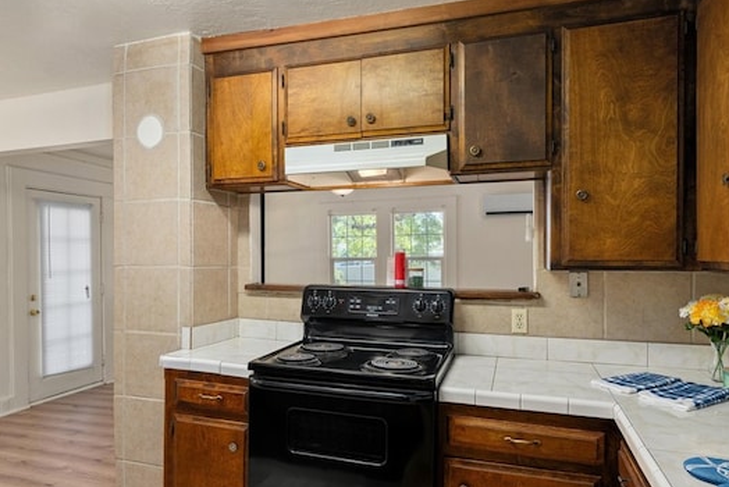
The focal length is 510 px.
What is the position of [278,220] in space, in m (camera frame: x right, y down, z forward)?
(-0.52, -0.14, 3.06)

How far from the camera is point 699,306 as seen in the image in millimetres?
1813

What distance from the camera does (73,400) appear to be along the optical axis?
4662mm

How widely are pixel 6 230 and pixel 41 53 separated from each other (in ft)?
7.97

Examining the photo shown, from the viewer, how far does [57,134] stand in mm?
3157

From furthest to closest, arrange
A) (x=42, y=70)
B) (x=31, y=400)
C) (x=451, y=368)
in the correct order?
(x=31, y=400) → (x=42, y=70) → (x=451, y=368)

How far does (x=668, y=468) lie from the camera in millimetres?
1174

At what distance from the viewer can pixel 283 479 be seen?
1.92m

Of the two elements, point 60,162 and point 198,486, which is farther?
point 60,162

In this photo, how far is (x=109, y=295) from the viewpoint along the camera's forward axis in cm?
534

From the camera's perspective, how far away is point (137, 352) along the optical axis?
7.99 feet

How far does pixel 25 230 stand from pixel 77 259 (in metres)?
0.63

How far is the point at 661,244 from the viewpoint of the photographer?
191 cm

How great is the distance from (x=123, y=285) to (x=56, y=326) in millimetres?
2925

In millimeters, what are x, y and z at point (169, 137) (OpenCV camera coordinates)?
(-940, -511, 2412)

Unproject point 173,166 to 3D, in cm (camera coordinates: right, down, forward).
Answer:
(-92, -37, 240)

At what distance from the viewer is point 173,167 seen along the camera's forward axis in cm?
240

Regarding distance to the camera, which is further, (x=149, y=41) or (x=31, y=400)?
(x=31, y=400)

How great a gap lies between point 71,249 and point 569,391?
480cm

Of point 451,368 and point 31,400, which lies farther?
point 31,400

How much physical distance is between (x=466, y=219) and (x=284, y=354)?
3.21 m

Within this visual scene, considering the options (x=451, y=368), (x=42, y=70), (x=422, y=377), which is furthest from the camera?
(x=42, y=70)

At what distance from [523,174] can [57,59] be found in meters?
2.43
